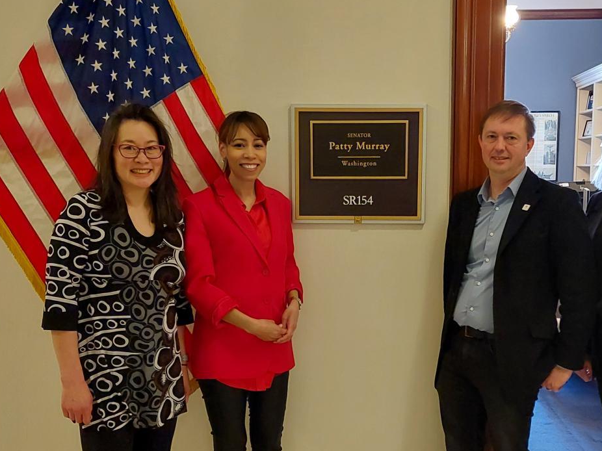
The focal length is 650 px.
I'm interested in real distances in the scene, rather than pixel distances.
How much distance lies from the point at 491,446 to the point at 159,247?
1.27 metres

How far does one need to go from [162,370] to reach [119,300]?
24 centimetres

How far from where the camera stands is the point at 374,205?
2396mm

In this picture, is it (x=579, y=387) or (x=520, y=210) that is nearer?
(x=520, y=210)

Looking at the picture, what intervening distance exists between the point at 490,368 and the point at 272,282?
0.75 metres

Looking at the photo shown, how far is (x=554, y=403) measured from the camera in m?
4.12

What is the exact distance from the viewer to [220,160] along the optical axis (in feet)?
7.81

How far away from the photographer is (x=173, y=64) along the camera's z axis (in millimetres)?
2306

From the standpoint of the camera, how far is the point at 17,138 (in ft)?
7.22

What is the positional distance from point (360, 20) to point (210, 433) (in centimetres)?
163

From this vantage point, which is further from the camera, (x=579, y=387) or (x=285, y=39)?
(x=579, y=387)

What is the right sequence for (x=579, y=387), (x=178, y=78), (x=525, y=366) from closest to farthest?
(x=525, y=366)
(x=178, y=78)
(x=579, y=387)

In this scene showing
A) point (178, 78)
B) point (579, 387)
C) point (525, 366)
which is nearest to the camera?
point (525, 366)

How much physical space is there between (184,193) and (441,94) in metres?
0.98

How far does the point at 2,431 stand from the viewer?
2.61 meters

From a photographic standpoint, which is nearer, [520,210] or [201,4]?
[520,210]

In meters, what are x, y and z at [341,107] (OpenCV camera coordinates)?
(0.15, -0.43, 2.39)

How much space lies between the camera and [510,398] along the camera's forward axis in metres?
1.99

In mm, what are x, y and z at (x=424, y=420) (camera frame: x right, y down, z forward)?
(470, 743, 2430)

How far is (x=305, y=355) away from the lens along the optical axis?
8.09 feet

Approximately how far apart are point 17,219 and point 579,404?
353cm

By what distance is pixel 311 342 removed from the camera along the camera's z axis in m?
2.46

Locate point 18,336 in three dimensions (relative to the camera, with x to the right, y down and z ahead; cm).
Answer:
(-106, 42, 258)
